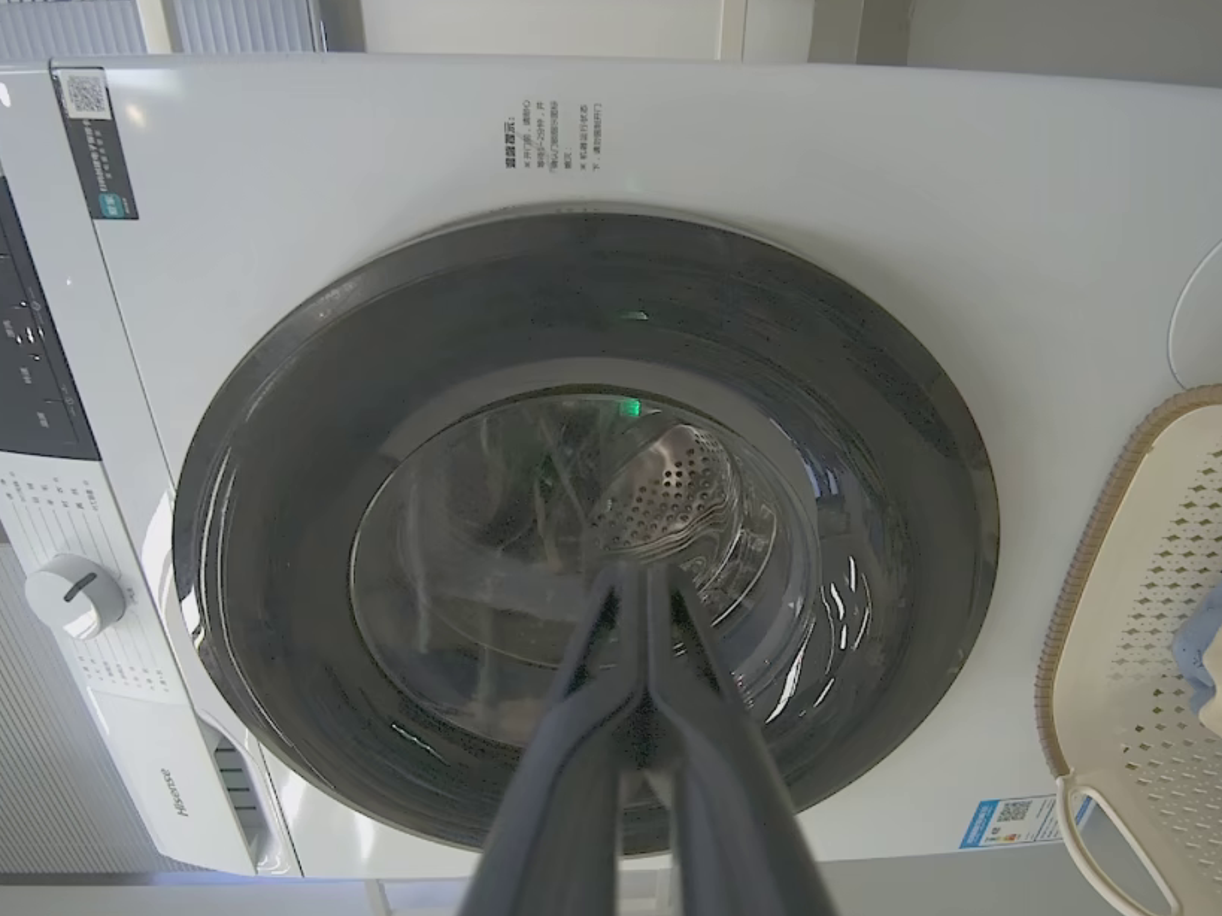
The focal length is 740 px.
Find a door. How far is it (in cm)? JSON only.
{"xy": [264, 522], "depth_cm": 38.5}
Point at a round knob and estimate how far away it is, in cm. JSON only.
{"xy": [75, 595], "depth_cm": 42.9}
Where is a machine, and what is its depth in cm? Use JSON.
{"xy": [1033, 464], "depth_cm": 43.6}
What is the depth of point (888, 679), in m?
0.460
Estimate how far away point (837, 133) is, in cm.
34.0
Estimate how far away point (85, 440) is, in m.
0.400
